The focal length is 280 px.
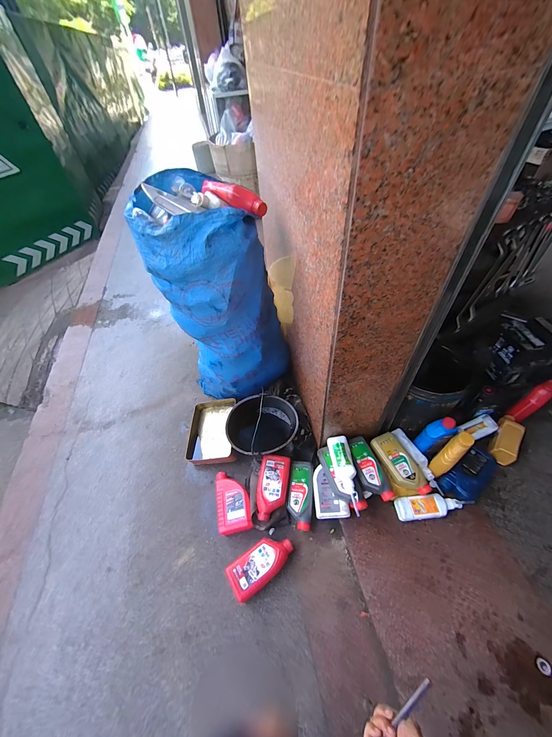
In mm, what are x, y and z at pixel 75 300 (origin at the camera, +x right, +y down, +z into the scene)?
(-1529, -521, 2127)

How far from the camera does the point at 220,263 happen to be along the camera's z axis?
0.798 metres

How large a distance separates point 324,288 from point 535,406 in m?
1.034

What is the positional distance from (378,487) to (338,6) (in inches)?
42.74

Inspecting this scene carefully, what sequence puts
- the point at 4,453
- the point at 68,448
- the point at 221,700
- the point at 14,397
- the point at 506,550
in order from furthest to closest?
the point at 14,397, the point at 4,453, the point at 68,448, the point at 506,550, the point at 221,700

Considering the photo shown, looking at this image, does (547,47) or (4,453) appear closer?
(547,47)

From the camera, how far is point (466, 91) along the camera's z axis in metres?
0.348

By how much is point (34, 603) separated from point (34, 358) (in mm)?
1502

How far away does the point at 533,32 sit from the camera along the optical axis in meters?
0.320

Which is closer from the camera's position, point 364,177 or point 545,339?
point 364,177

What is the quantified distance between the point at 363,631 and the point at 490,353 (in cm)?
106.1

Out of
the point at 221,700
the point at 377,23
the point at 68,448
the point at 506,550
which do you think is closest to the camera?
the point at 377,23

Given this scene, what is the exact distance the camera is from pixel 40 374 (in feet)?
5.929

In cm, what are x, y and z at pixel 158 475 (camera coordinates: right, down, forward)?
(-50.0, 45.4, 118.4)

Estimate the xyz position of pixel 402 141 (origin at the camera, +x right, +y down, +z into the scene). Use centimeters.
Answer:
(17.0, -30.5, 37.5)

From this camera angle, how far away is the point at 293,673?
2.560 feet

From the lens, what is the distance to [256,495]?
3.427ft

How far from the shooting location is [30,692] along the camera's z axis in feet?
2.611

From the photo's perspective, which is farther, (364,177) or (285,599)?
(285,599)

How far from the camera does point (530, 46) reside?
12.98 inches

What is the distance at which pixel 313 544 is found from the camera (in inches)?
38.74

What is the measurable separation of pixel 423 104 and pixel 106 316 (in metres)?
2.102

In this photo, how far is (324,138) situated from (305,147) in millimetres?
107
